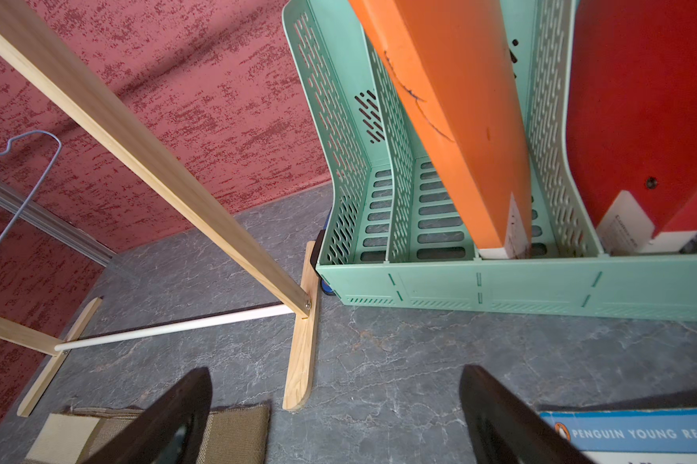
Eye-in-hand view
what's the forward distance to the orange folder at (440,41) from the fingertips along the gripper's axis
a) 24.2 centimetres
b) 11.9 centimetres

b) 11.9 centimetres

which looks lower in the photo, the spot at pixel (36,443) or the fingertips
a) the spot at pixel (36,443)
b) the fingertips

a) the spot at pixel (36,443)

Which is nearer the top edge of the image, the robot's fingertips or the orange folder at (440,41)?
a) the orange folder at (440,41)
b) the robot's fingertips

a) the orange folder at (440,41)

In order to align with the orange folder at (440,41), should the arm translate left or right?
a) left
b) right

b) right

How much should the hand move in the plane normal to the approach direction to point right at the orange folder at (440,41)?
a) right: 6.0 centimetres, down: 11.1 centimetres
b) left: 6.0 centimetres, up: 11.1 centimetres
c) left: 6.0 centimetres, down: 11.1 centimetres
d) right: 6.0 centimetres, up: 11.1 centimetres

d) right: 6.0 centimetres, up: 11.1 centimetres

